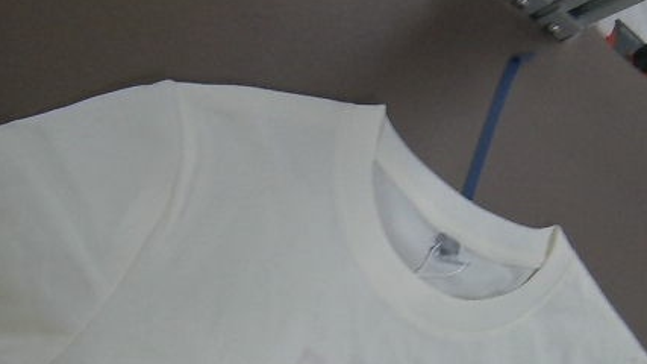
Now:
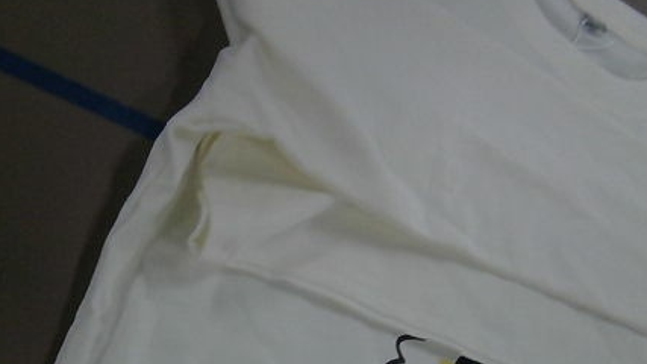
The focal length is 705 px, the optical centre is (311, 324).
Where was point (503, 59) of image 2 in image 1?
[336, 305]
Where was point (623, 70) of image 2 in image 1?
[472, 290]
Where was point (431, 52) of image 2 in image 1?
[254, 312]
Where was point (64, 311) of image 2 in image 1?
out of view
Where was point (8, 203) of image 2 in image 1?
out of view
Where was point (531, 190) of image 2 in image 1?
out of view
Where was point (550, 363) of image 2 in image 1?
out of view
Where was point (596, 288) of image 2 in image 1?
out of view
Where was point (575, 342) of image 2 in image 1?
out of view
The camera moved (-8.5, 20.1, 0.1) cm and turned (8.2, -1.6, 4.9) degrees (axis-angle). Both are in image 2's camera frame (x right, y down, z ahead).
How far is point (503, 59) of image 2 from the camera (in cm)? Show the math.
Same point in image 1: (336, 305)
Lens distortion: small
Corrected for the turn = (336, 305) rotated by (-8.2, 1.6, -4.9) degrees = (359, 403)
Parallax in y = 403 - 59 = 344 px
Pixels from centre = 403 - 324 = 79 px
Depth = (focal length * move down - pixels from centre * move ahead) / parallax = (705 * 20.1 - 79 * 0.1) / 344 = (14170.5 - 7.9) / 344 = 14162.6 / 344 = 41.2 cm
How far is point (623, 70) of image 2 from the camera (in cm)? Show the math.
Same point in image 1: (472, 290)
Lens distortion: small
Corrected for the turn = (472, 290) rotated by (-8.2, 1.6, -4.9) degrees = (494, 376)
Parallax in y = 376 - 70 = 306 px
Pixels from centre = 376 - 324 = 52 px
Depth = (focal length * move down - pixels from centre * move ahead) / parallax = (705 * 20.1 - 52 * 0.1) / 306 = (14170.5 - 5.2) / 306 = 14165.3 / 306 = 46.3 cm
